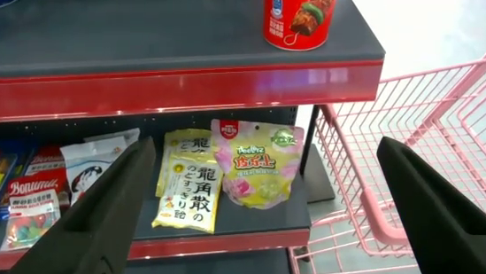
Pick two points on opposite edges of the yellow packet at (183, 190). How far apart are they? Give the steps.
Actual size ≈ 12.1 cm
Endpoints: (164, 188), (218, 196)
Size in pixels = √((218 - 164)² + (196 - 188)²) = 55 px
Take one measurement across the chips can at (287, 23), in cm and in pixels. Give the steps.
Actual size ≈ 6.0 cm
Endpoints: (264, 23), (329, 23)
Size in pixels = 329 - 264 = 65 px
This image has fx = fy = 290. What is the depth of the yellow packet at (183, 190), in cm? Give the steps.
Depth = focal length · actual size / size in pixels = 290 · 12.1 / 55 = 63.8 cm
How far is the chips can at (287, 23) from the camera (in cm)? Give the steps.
Depth = focal length · actual size / size in pixels = 290 · 6.0 / 65 = 26.8 cm
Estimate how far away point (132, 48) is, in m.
0.283
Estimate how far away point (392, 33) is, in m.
2.071
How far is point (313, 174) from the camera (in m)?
1.237
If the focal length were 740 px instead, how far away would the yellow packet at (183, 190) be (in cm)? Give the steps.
Depth = focal length · actual size / size in pixels = 740 · 12.1 / 55 = 162.8 cm
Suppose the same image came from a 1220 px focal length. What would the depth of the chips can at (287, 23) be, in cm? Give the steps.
Depth = focal length · actual size / size in pixels = 1220 · 6.0 / 65 = 112.6 cm
